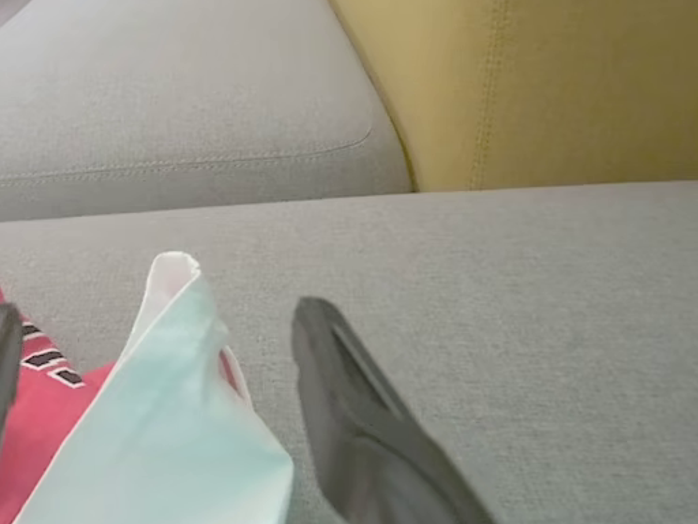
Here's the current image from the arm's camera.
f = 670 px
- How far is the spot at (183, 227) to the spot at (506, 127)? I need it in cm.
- It comes to 27.5 cm.
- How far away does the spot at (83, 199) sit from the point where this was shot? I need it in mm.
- The depth is 575 mm.
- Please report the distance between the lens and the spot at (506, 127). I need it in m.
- Close to 0.564 m.
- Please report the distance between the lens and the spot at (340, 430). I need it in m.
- Around 0.086 m.
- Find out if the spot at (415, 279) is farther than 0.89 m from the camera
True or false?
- false
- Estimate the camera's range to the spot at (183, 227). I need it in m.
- 0.412 m.
